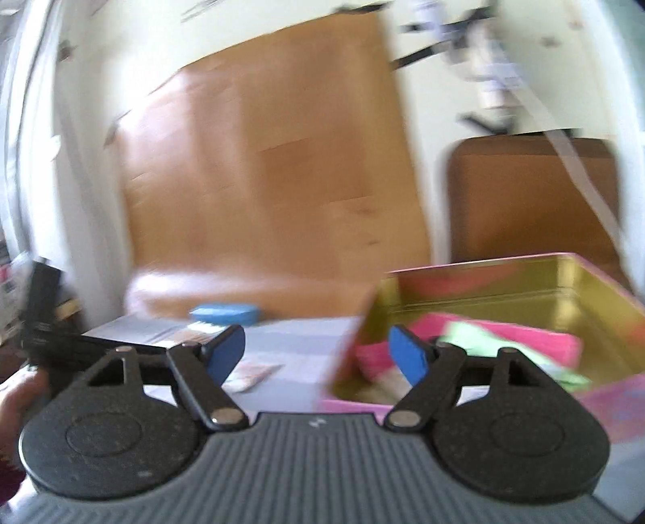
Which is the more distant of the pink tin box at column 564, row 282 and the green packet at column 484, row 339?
That's the pink tin box.
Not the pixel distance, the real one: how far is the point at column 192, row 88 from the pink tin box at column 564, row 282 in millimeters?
Around 750 millimeters.
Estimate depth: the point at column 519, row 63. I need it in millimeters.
Looks like 329 millimeters.
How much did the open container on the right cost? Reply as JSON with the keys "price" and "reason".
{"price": null, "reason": "The photo can't show what it cost."}
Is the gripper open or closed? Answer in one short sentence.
The gripper is open.
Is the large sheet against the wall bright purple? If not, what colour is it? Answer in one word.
Brown
